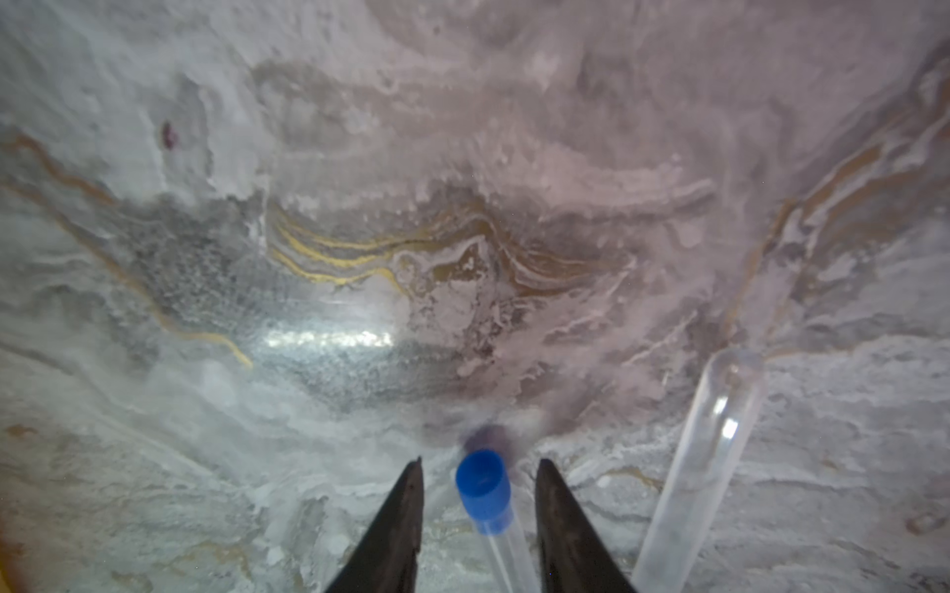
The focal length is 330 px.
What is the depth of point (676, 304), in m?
0.09
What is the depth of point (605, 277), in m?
0.08
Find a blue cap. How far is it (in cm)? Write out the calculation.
Position in the image: (483, 485)
Opposite edges: (461, 500), (509, 486)
Size in the image = √((509 - 461)² + (500 - 486)²) = 50 px
True size ≈ 1.4 cm
Depth = focal length · true size / size in the image = 330 · 1.4 / 50 = 9.2 cm
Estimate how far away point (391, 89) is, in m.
0.07
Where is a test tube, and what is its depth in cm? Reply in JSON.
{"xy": [730, 392], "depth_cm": 9.7}
